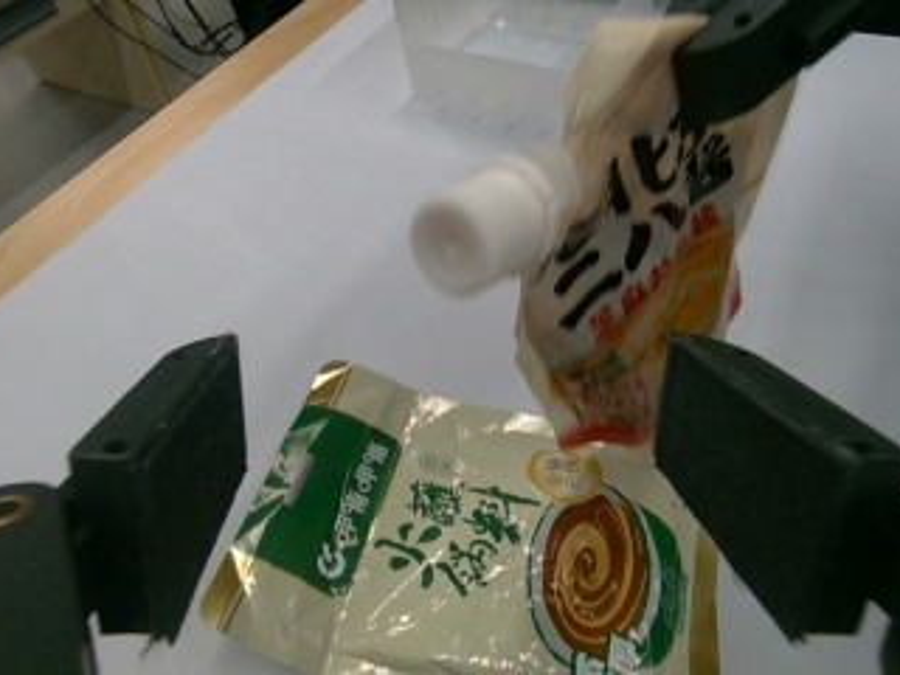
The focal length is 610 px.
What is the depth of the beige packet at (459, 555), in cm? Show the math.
Physical size ≈ 17.3 cm
Edges: (258, 498), (712, 628)
Size in the image = √((712 - 258)² + (628 - 498)²) = 472 px
Distance = focal length · physical size / size in the image = 610 · 17.3 / 472 = 22.4 cm
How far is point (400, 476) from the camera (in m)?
0.261
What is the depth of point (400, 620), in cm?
22.2
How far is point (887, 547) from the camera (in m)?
0.064
